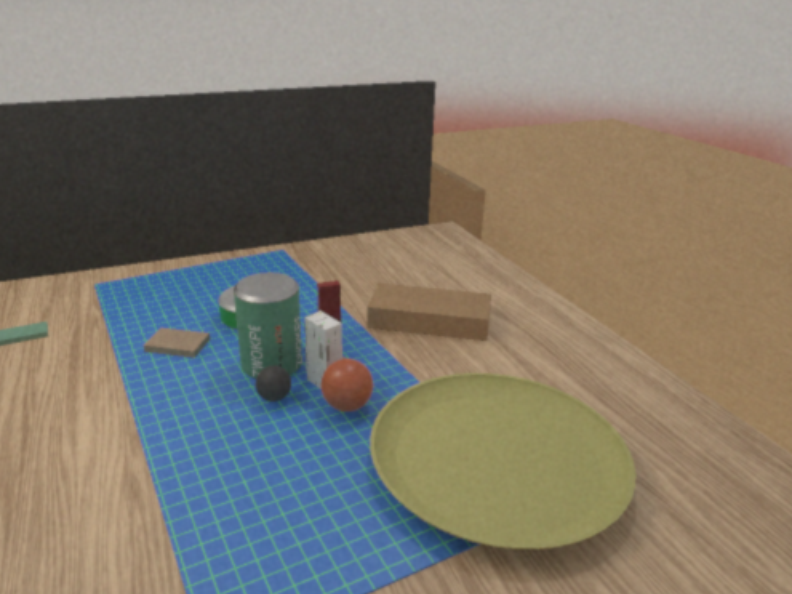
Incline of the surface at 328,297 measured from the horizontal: 89 degrees
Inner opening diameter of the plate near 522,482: 24 cm
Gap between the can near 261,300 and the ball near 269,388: 1 cm
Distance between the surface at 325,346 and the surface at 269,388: 7 cm
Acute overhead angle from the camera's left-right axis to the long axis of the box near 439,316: 10 degrees
